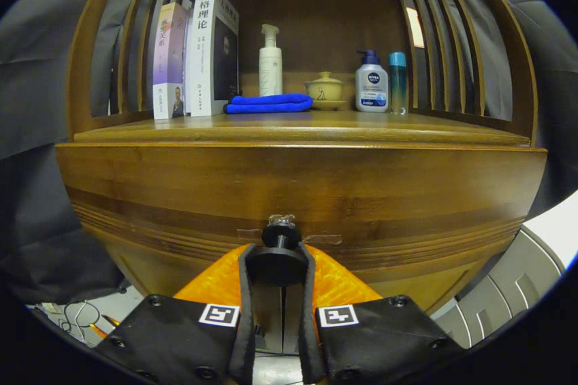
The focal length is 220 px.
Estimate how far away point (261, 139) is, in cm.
15.9
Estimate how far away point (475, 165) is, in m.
0.135
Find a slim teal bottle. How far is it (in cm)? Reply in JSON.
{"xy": [396, 58], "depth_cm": 34.8}
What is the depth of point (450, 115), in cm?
29.4
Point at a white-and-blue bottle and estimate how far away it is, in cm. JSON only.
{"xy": [372, 77], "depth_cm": 36.3}
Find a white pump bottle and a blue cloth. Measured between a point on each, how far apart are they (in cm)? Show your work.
White pump bottle: pixel (269, 53), depth ≈ 36.6 cm
Blue cloth: pixel (293, 102), depth ≈ 34.4 cm
Offset in the image plane ≈ 12.7 cm
Depth offset = 36.6 - 34.4 = 2.2 cm
Straight-line distance = √(offset in the image plane² + depth offset²) = √(12.7² + 2.2²) = 12.9 cm
